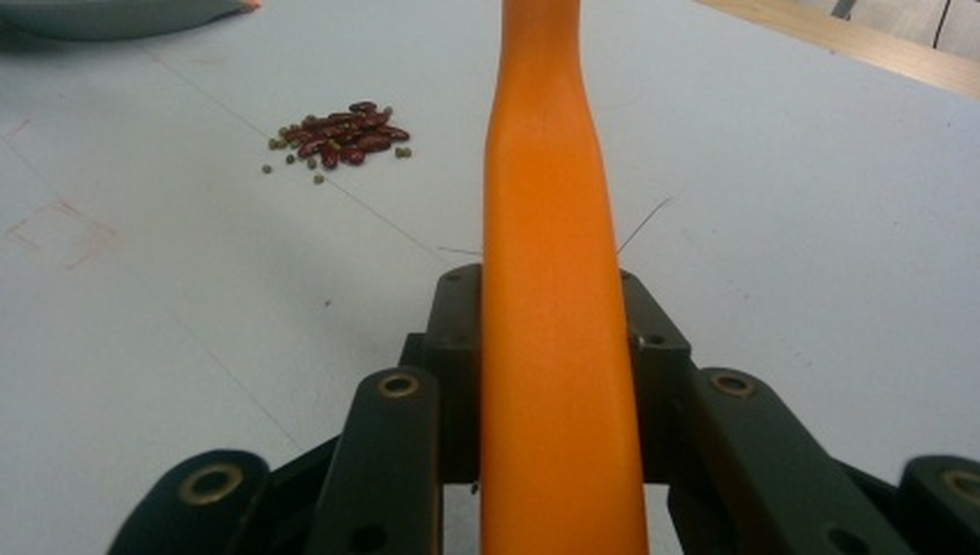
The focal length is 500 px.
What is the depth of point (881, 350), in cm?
20.0
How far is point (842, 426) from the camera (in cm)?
18.2
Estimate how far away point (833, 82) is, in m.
0.312
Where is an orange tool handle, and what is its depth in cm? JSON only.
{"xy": [560, 440], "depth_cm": 7.1}
